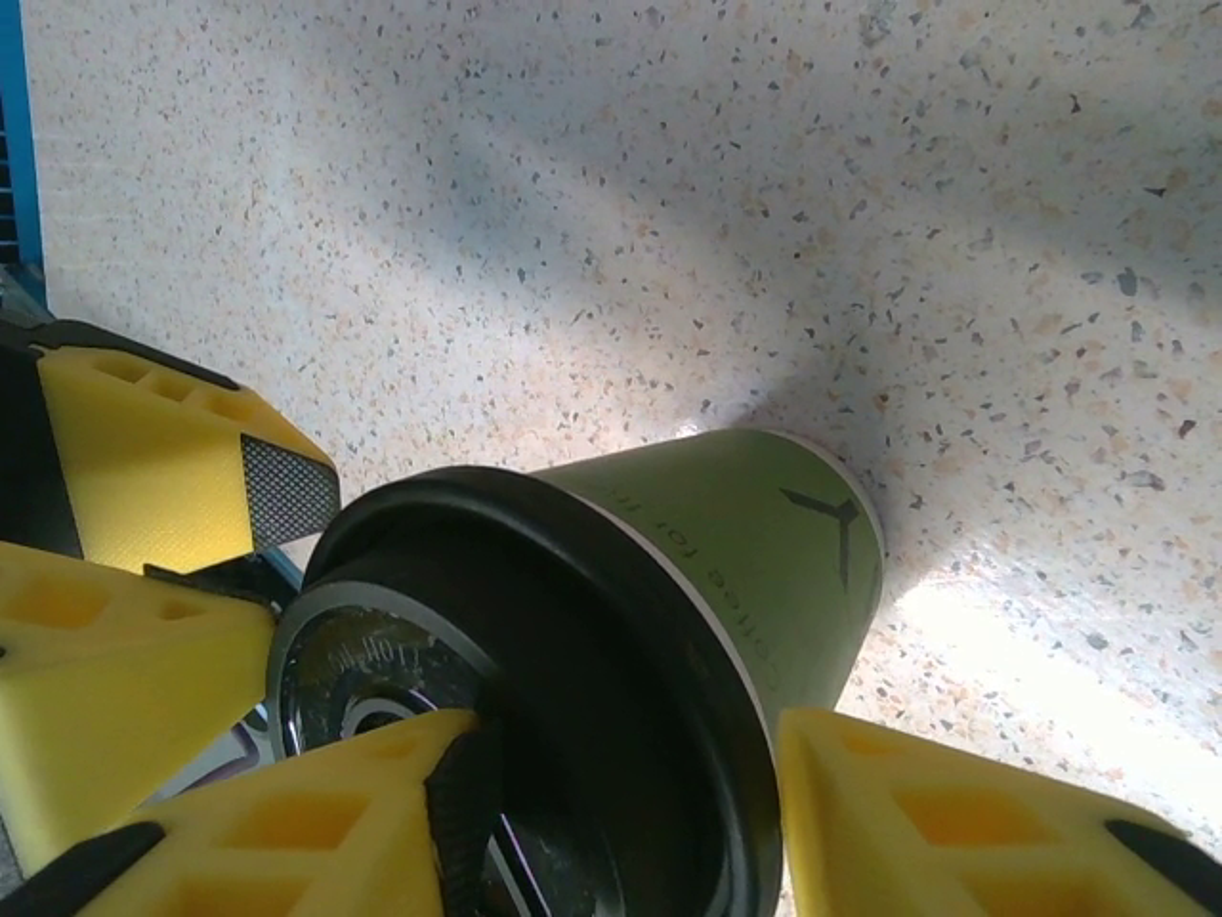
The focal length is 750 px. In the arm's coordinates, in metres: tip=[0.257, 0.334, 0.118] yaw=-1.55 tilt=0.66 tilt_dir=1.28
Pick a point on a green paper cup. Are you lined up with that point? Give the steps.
Green paper cup: at (774, 554)
Spot straight below the gripper: (624, 743)
Offset right in the picture ≈ 0.000 m
Offset up in the picture ≈ 0.011 m
Picture right, in the arm's axes = (cos(yaw), sin(yaw)) = (cos(-1.55), sin(-1.55)) = (0.021, -1.000)
Picture up, in the arm's axes = (-sin(yaw), cos(yaw)) = (1.000, 0.021)
Move = offset right × picture right + offset up × picture up = 0.000 × (0.021, -1.000) + 0.011 × (1.000, 0.021) = (0.011, 0.000) m
New position = tip + move = (0.257, 0.334) + (0.011, 0.000) = (0.268, 0.334) m
Length of the move = √(0.011² + 0.000²) = 0.011 m
Lined up (within 0.02 m)? 0.011 < 0.02, so yes
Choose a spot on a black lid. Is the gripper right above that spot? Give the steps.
Black lid: at (573, 631)
Spot straight below the gripper: (624, 743)
Offset right in the picture ≈ -0.006 m
Offset up in the picture ≈ 0.015 m
Picture right, in the arm's axes = (cos(yaw), sin(yaw)) = (cos(-1.55), sin(-1.55)) = (0.021, -1.000)
Picture up, in the arm's axes = (-sin(yaw), cos(yaw)) = (1.000, 0.021)
Move = offset right × picture right + offset up × picture up = -0.006 × (0.021, -1.000) + 0.015 × (1.000, 0.021) = (0.015, 0.006) m
New position = tip + move = (0.257, 0.334) + (0.015, 0.006) = (0.272, 0.340) m
Length of the move = √(0.015² + 0.006²) = 0.016 m
Lined up (within 0.02 m)? 0.016 < 0.02, so yes
